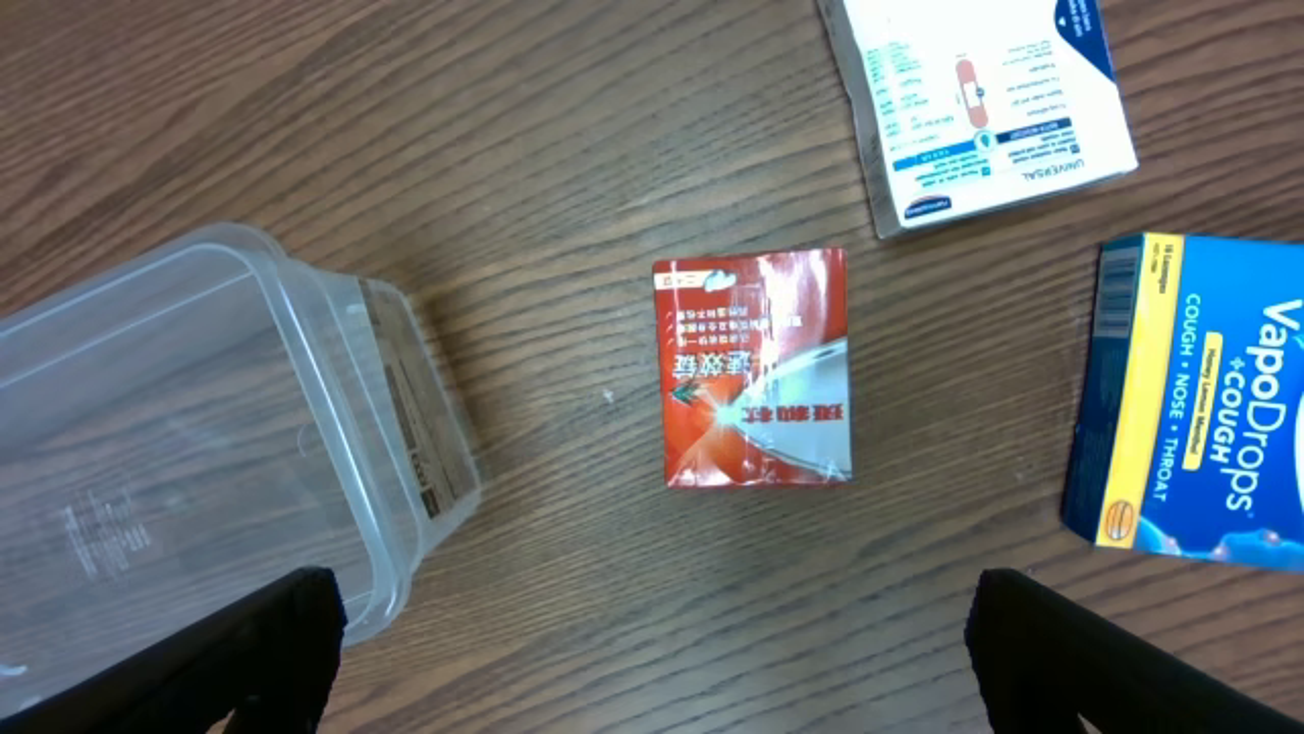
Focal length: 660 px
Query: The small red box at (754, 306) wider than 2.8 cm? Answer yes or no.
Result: Yes.
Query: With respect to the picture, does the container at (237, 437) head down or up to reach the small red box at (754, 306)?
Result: Up.
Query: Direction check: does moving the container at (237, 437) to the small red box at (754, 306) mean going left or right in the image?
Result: Right.
